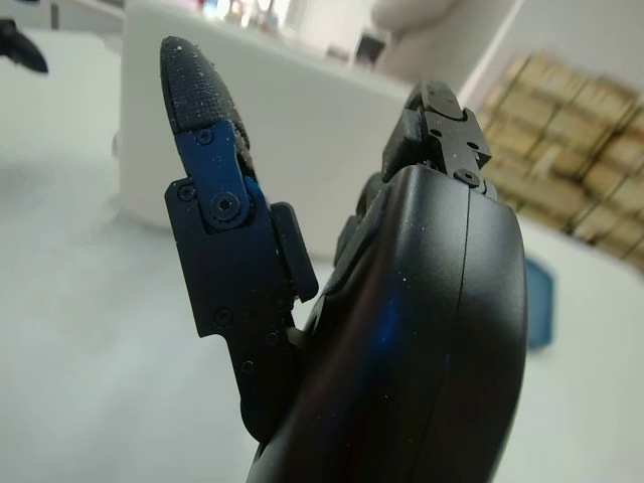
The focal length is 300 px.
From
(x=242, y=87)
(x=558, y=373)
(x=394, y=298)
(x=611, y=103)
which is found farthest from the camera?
(x=611, y=103)

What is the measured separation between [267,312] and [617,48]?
10.519ft

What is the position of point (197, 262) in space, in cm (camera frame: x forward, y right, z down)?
(7.2, -2.7, 0.6)

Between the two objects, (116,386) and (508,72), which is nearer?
(116,386)

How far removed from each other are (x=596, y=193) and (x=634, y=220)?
353 millimetres

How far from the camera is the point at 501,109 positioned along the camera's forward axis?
236.6 cm

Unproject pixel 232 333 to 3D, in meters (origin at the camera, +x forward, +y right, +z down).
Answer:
(0.072, -0.019, 0.023)

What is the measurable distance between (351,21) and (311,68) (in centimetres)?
353.2

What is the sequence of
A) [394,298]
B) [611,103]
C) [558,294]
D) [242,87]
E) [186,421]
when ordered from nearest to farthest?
[394,298] < [186,421] < [242,87] < [558,294] < [611,103]

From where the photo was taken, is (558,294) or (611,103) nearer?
(558,294)

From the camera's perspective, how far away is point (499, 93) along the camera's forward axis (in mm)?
2343

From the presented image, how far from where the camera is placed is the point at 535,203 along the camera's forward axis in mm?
2515

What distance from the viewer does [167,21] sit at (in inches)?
6.79

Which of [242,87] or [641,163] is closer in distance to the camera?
[242,87]

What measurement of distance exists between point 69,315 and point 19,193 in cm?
13.5

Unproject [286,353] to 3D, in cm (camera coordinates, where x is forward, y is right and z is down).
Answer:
(7.2, -0.7, 2.8)

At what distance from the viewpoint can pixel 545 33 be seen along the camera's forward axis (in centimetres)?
219.1

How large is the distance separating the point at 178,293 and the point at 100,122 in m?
0.286

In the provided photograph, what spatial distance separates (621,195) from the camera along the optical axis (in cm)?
220.0

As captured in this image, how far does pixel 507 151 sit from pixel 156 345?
9.588 feet

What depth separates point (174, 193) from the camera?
2.83 inches

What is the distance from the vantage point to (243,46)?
0.178 meters

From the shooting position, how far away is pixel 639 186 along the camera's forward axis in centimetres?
212.4
